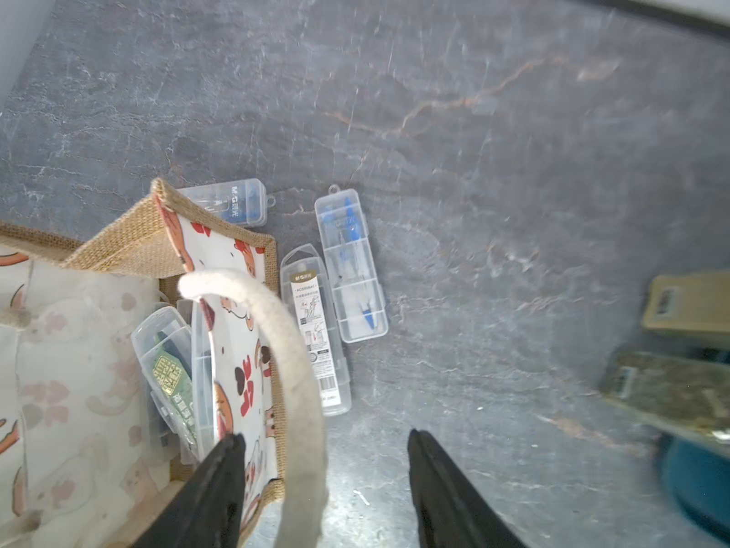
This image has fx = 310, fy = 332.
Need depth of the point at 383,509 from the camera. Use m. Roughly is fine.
0.26 meters
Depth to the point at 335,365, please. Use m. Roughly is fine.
0.28 meters
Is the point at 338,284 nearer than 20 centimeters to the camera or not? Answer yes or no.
no
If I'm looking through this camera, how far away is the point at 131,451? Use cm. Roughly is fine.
23 centimeters
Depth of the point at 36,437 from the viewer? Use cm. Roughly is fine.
17 centimeters
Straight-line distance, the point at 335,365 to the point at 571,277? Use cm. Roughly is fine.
21 centimeters
